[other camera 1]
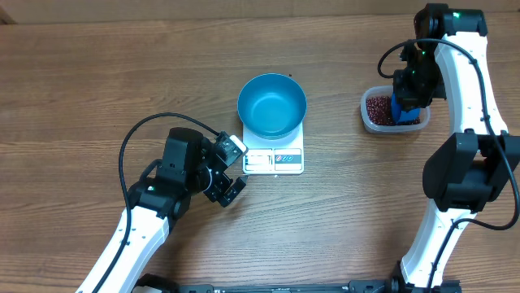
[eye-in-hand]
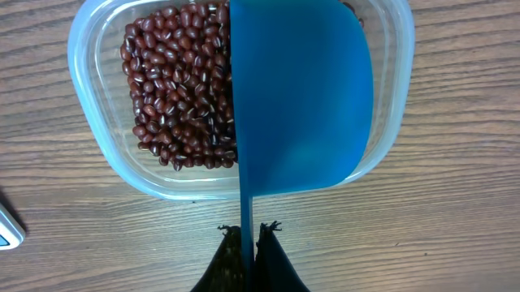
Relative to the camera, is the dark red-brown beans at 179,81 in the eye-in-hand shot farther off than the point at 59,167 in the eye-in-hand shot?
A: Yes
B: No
B
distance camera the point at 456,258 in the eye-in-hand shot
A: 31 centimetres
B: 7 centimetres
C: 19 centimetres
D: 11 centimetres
A
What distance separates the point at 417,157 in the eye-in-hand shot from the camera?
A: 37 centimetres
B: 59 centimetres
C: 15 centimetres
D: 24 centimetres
D
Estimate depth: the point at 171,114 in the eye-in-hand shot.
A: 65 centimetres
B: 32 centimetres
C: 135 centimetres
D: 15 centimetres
D
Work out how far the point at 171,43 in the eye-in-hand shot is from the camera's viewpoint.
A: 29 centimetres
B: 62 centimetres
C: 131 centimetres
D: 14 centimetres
D
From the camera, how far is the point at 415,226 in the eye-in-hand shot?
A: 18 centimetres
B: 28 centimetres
B
